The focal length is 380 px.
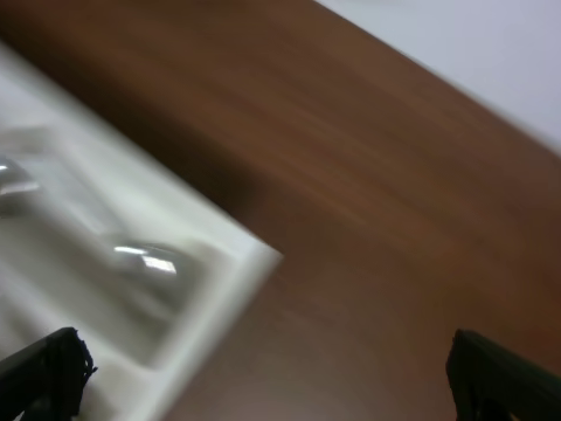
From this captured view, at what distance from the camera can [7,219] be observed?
295 mm

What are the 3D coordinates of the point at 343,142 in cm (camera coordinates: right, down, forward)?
(5.3, -5.9, 32.7)

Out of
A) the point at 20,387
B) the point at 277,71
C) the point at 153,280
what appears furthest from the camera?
the point at 277,71

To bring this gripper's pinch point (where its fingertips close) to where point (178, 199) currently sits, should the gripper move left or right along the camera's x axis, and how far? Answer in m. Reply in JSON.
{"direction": "left", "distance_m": 0.073}

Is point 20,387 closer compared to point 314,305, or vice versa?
point 20,387

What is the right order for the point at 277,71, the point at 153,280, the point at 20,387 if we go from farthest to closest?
the point at 277,71 → the point at 153,280 → the point at 20,387

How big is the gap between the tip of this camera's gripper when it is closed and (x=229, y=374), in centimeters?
23.3

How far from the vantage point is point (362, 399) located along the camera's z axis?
1.018ft

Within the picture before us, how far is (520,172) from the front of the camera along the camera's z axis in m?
0.338

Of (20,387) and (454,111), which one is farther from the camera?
(454,111)

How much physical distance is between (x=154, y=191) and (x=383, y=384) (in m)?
0.242

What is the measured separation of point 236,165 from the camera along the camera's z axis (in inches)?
12.51

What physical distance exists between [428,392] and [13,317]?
341 mm

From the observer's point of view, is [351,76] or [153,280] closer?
[153,280]

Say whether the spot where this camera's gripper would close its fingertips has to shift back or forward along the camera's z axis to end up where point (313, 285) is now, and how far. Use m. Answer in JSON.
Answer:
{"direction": "forward", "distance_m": 0.220}

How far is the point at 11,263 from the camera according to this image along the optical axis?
294 millimetres

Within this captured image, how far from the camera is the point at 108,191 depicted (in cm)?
30.4

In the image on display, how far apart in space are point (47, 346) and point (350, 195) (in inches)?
10.70

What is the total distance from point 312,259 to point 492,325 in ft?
0.532

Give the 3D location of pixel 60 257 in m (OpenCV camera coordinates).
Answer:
(-0.177, 0.038, 0.296)

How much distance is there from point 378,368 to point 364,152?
0.591ft

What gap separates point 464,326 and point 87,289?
0.312 m

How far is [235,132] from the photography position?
1.050 ft

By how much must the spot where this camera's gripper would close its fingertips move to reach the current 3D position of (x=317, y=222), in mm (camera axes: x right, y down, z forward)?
(35, -24, 225)

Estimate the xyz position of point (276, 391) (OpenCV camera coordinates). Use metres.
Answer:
(-0.003, 0.145, 0.305)

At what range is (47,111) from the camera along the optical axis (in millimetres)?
291

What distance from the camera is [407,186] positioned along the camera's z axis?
329 millimetres
